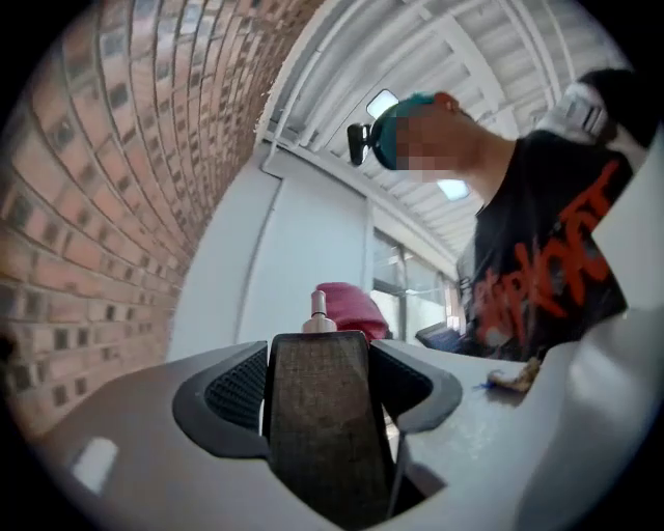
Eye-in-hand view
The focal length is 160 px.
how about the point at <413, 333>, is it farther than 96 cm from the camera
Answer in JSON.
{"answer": true}
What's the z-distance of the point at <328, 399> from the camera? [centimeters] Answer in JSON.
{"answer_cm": 7.4}
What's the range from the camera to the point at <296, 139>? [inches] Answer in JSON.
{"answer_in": 45.6}
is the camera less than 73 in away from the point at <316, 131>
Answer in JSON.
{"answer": true}
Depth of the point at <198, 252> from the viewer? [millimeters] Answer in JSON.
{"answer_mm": 793}
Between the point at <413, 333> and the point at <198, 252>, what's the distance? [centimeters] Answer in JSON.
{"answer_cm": 264.0}
